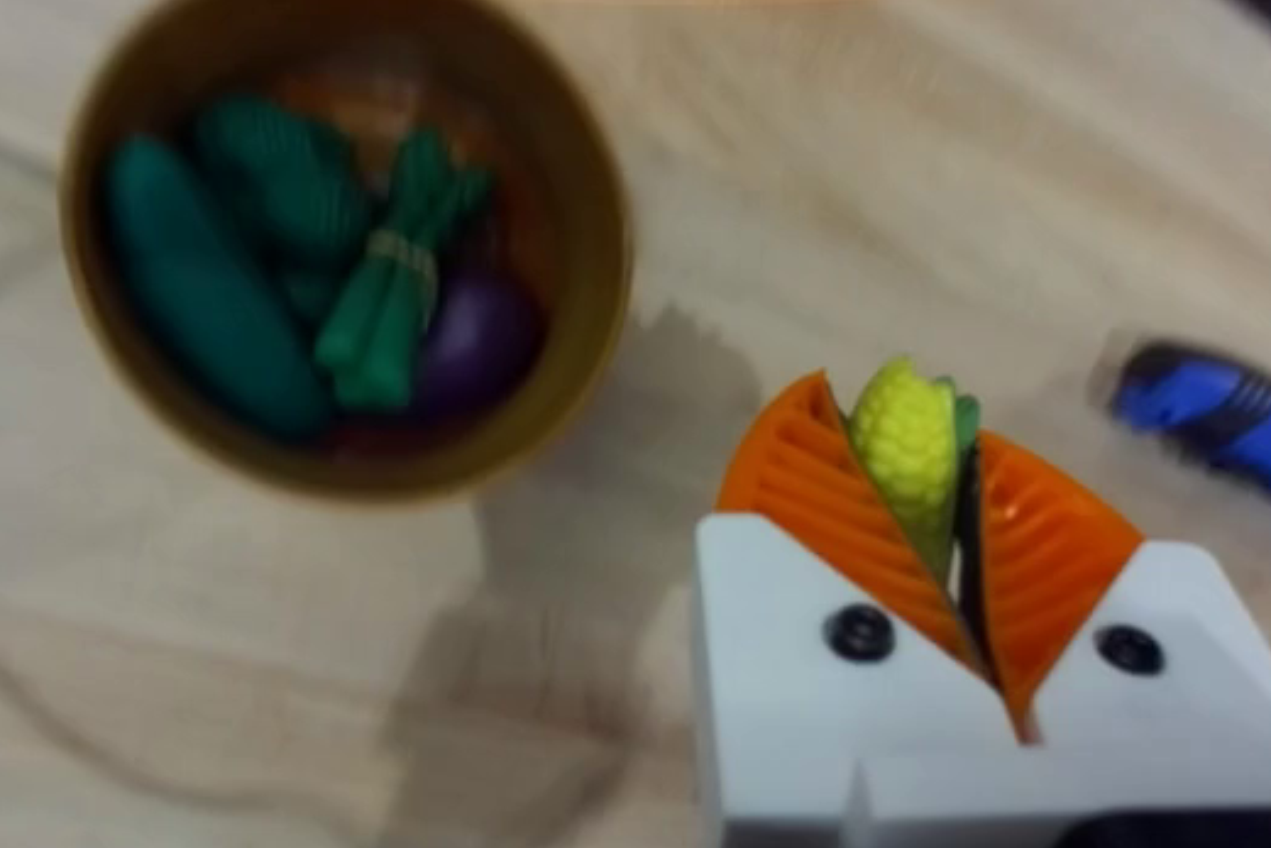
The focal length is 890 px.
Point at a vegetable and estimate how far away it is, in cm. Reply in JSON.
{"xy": [482, 338], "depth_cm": 30.6}
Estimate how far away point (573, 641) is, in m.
0.35
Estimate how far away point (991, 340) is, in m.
0.42
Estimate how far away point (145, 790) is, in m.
0.30
